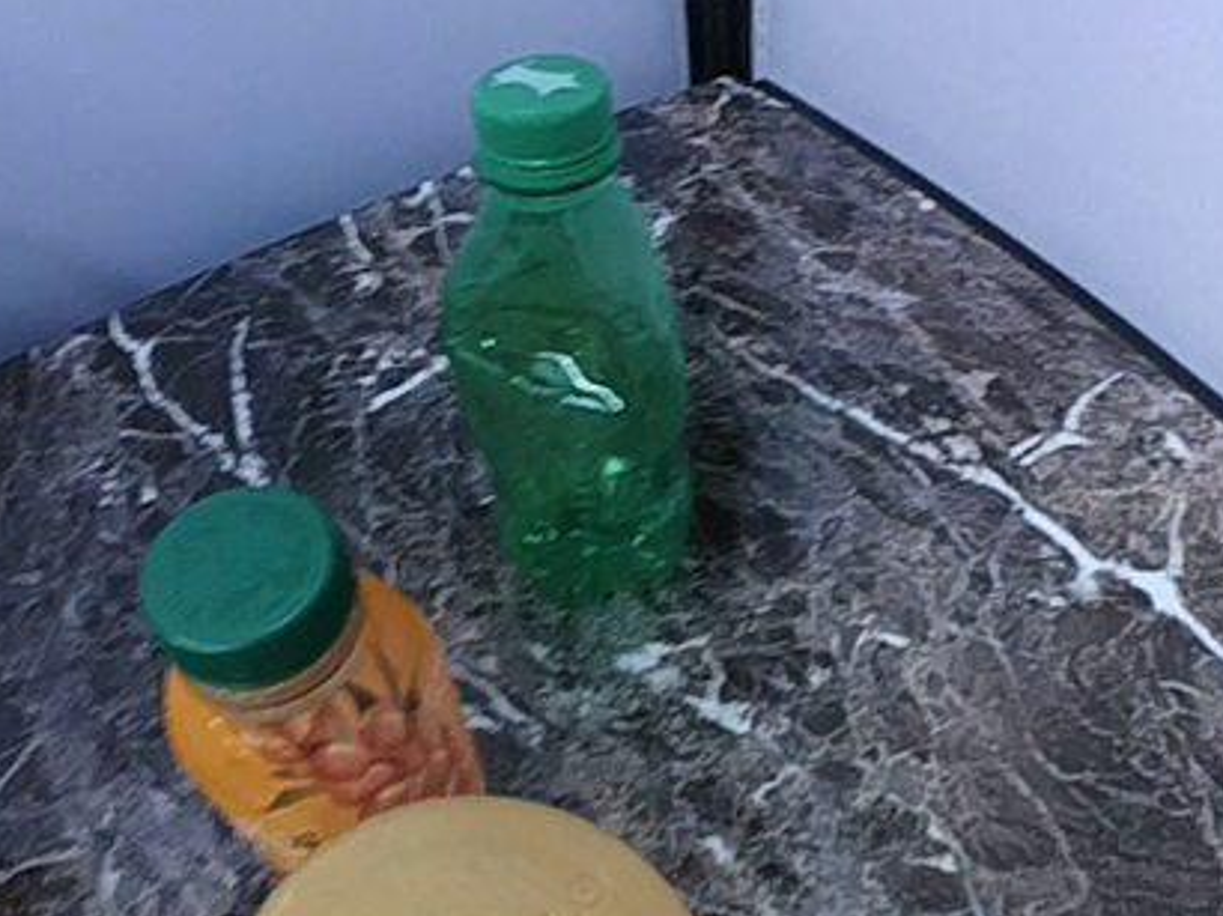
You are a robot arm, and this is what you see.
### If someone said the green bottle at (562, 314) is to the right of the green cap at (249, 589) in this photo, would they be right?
yes

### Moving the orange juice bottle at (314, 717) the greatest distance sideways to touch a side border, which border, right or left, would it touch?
right

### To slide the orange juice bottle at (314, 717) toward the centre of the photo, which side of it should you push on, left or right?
left

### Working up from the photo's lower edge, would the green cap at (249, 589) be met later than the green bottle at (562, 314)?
no

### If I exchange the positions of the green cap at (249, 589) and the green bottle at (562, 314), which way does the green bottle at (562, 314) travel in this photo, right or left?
left

